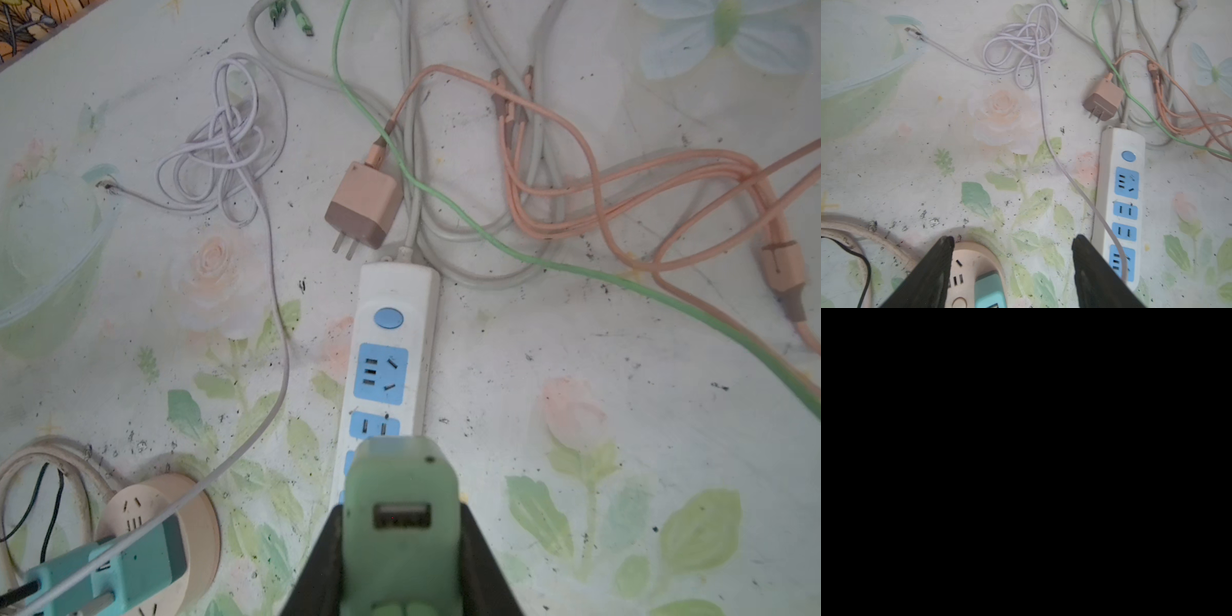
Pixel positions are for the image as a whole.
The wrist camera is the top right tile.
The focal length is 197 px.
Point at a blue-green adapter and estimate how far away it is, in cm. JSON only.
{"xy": [990, 295], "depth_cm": 16.8}
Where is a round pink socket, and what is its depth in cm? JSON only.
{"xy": [970, 258], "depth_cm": 21.2}
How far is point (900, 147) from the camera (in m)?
0.253
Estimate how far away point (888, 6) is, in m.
0.293
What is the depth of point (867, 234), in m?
0.215
